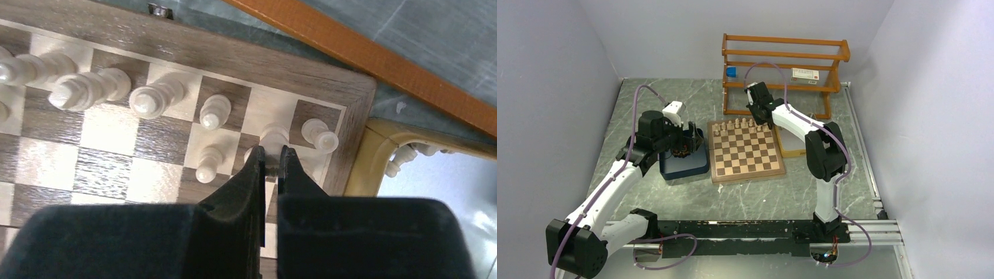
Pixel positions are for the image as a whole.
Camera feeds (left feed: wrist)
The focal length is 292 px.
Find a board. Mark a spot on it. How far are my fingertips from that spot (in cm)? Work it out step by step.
Where the fingertips would meet: pixel (278, 153), depth: about 14.9 cm
Board: pixel (101, 159), depth: about 17.7 cm
Forward = object depth - fingertip depth = 17.7 - 14.9 = 2.8 cm
Right of the fingertips: about -11.0 cm
Down from the fingertips: about 0.7 cm
Total distance = sqrt(forward^2 + right^2 + down^2) = sqrt(2.8^2 + (-11.0)^2 + 0.7^2) = 11.4 cm
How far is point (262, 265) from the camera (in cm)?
7.6
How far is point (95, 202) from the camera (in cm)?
18.2
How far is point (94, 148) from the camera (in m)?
0.175
